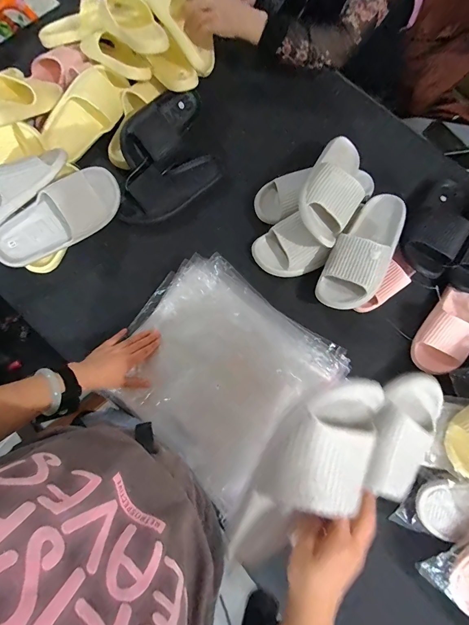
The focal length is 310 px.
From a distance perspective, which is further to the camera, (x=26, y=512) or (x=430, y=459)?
(x=430, y=459)

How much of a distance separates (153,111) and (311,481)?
2.569ft

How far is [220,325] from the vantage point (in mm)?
643

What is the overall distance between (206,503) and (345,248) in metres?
0.51

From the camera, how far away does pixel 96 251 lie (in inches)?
27.14

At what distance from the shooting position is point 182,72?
0.71m

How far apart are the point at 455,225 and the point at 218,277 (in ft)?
1.68

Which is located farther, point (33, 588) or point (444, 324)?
point (444, 324)

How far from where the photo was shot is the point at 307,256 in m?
0.67

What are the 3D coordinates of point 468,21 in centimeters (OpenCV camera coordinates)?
(71.7, -89.1, 95.5)

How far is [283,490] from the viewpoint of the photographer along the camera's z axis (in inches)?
12.44

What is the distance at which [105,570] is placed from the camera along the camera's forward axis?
0.764ft

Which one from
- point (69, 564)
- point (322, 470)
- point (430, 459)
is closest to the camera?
point (69, 564)

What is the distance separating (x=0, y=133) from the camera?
636 mm

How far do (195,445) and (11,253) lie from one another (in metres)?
0.52

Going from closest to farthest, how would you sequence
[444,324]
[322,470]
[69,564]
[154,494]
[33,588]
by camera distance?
[33,588]
[69,564]
[322,470]
[154,494]
[444,324]

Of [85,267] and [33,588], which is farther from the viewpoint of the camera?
[85,267]

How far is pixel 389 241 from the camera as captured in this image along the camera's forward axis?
2.134ft

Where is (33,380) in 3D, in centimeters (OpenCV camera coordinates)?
(-29.4, 10.0, 45.8)

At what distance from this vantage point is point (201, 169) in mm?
726

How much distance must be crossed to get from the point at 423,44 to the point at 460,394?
1.15 m

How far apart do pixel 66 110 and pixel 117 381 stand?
0.61 metres

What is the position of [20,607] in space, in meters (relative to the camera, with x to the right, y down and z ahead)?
(-0.121, 0.167, 0.177)
